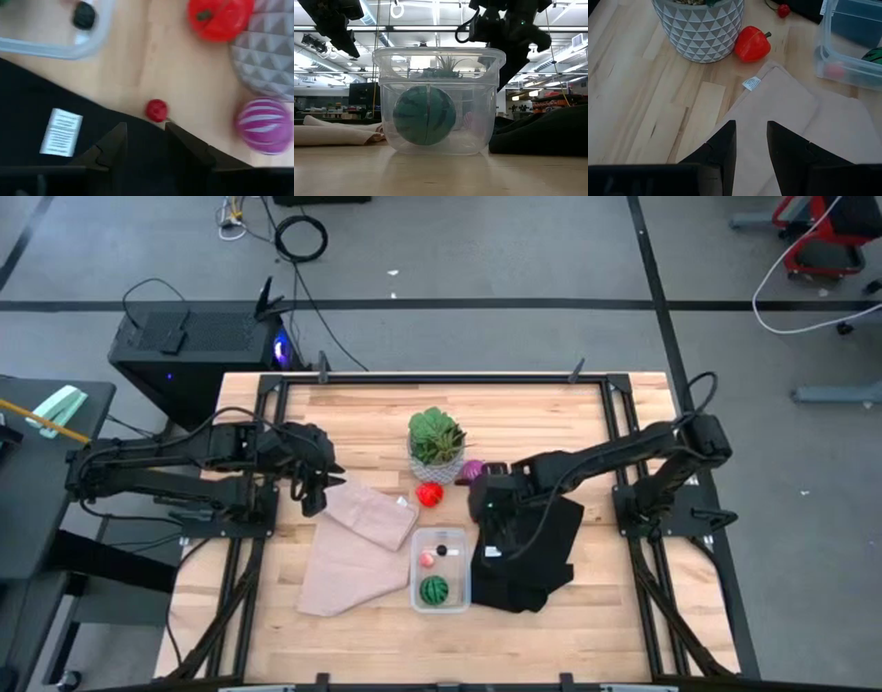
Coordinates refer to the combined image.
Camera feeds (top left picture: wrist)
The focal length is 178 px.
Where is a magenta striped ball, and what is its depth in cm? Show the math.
Pixel: (264, 125)
Opposite edges: (254, 149), (278, 101)
Apparent size = √((278 - 254)² + (149 - 101)²) = 54 px
True size ≈ 5.0 cm
Depth = focal length · true size / apparent size = 178 · 5.0 / 54 = 16.5 cm
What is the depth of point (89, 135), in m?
0.17
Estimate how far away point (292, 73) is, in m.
0.14
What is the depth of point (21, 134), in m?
0.16
